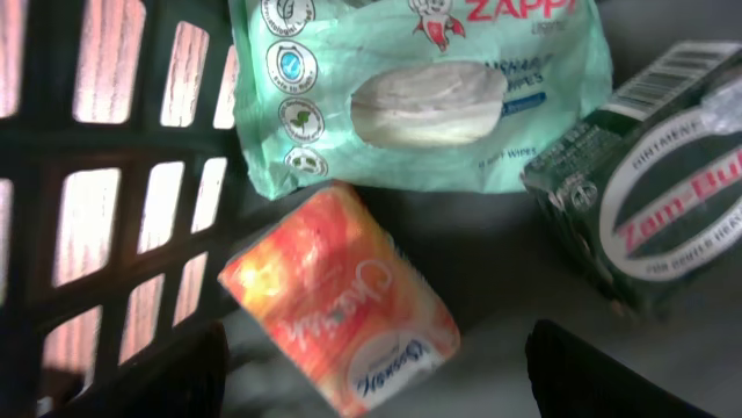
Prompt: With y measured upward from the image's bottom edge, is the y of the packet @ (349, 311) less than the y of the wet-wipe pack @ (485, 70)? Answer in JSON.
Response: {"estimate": "yes"}

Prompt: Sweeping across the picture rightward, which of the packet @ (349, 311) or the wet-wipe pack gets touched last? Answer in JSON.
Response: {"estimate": "the wet-wipe pack"}

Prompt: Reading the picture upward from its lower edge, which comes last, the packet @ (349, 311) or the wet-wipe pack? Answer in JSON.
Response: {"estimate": "the wet-wipe pack"}

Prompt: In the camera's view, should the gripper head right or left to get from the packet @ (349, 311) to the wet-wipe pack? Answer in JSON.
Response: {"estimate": "right"}

